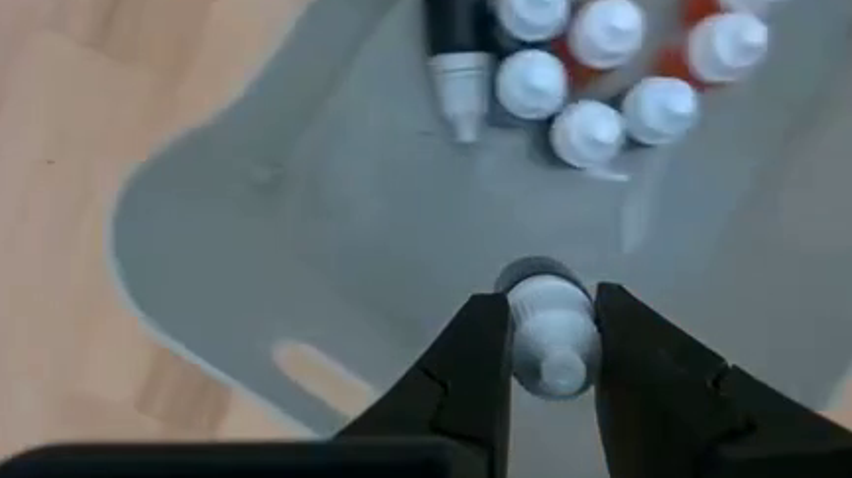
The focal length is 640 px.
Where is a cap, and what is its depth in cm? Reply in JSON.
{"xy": [530, 81], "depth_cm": 17.4}
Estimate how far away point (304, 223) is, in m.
0.190
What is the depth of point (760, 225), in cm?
20.2
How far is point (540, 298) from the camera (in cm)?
9.7
